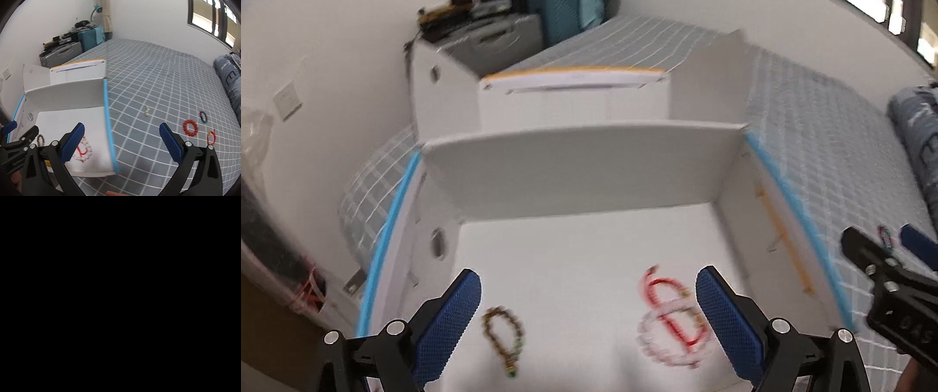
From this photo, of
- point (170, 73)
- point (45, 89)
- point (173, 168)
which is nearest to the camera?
point (173, 168)

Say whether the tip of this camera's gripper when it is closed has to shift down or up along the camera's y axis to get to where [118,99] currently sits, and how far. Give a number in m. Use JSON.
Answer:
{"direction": "up", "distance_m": 0.033}

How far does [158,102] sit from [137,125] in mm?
146

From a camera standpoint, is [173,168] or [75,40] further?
[75,40]

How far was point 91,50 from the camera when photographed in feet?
2.724

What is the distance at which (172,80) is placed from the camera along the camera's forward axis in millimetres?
502

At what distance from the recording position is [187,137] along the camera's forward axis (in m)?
0.237

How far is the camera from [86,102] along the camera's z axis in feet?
0.984

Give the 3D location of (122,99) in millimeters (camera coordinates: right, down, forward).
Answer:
(-2, 4, 363)

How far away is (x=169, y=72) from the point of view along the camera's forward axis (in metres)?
0.572

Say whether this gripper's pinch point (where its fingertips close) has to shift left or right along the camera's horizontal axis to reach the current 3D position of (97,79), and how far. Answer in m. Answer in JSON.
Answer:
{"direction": "left", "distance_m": 0.071}

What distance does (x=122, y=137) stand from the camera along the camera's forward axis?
253 millimetres

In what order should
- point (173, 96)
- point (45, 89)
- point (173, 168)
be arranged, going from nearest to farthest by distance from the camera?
point (173, 168), point (45, 89), point (173, 96)

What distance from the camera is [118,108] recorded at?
1.081 feet

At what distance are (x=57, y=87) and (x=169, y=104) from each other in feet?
1.373

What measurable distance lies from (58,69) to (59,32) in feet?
2.380

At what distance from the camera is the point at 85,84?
0.819ft

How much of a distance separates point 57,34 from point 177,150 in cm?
123.5

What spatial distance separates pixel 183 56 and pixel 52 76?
45.52 inches

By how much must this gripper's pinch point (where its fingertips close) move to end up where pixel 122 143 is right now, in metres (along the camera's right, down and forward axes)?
(-0.002, 0.091, 0.110)

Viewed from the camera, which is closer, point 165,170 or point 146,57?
point 165,170

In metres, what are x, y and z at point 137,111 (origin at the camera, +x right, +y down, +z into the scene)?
(0.050, 0.045, 0.322)

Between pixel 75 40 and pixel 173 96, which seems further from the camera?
pixel 75 40

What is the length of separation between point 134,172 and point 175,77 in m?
0.567

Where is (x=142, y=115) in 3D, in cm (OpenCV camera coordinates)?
(6.9, 5.8, 31.0)

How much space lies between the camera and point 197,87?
1.562 feet

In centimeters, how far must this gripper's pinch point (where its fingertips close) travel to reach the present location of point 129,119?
17.1
